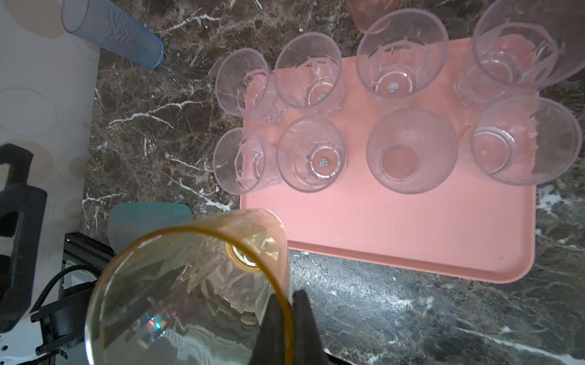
* **closest between the salmon-pink tray seen at (399,223) and pixel (160,180):** salmon-pink tray seen at (399,223)
* **pixel (351,211) depth (from camera) (cm):** 32.1
* **pixel (506,77) camera depth (cm):** 25.5
